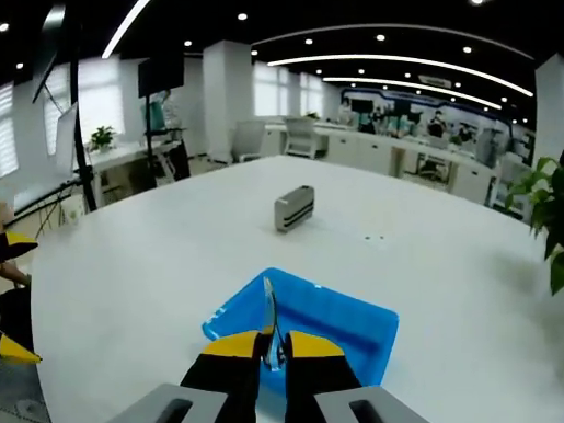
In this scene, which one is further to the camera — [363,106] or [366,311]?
[363,106]

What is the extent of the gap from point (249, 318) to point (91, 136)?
313.8cm

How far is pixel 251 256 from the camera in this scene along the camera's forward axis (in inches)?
15.39

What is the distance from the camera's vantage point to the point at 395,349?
0.218m

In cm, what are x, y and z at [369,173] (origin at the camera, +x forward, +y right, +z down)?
(93.1, 37.3, -16.2)

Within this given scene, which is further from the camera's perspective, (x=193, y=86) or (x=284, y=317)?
(x=193, y=86)

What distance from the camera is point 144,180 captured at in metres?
2.185

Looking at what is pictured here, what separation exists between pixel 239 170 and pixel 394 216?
0.612 metres

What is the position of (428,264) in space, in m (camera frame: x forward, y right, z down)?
(0.366, 0.277, 0.097)

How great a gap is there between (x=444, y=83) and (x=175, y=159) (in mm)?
5054

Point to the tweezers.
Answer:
(268, 311)

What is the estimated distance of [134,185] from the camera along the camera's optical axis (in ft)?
7.353

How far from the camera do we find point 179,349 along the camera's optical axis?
0.214 metres

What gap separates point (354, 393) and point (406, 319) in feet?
0.892

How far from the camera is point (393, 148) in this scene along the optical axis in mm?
2298

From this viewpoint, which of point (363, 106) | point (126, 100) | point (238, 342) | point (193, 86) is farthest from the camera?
point (363, 106)

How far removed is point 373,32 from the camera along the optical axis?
8.821 feet

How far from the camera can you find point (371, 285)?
1.070 ft
